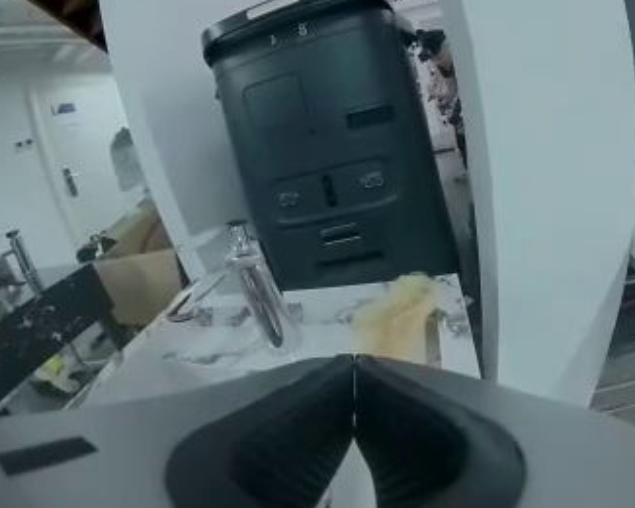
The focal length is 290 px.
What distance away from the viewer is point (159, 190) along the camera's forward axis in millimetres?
785

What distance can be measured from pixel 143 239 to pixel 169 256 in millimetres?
361

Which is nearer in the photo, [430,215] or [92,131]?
[430,215]

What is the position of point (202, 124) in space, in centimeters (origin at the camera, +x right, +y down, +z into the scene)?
(-38.4, -41.0, 88.1)

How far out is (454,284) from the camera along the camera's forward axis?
316 millimetres

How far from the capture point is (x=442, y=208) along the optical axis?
74.7 centimetres

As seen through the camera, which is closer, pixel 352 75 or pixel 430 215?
pixel 352 75

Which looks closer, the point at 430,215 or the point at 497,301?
the point at 497,301

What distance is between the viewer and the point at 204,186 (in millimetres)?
886

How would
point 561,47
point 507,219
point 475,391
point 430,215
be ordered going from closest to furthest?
point 475,391 → point 561,47 → point 507,219 → point 430,215

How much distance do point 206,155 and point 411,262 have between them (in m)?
0.71

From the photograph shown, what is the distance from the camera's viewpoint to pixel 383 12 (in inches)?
21.11

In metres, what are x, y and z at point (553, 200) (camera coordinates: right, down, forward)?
(0.290, -0.059, 0.290)

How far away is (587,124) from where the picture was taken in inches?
9.25

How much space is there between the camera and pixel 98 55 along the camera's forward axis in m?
2.64

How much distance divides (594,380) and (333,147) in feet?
2.48

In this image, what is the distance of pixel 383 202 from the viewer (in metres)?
0.71

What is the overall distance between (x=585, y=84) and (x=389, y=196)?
0.50m

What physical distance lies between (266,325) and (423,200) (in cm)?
53.2

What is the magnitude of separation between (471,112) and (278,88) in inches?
18.81

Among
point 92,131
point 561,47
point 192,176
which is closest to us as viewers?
point 561,47

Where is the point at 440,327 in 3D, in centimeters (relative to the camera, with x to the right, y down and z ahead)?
(11.6, 7.3, 26.7)

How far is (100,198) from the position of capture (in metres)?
2.94
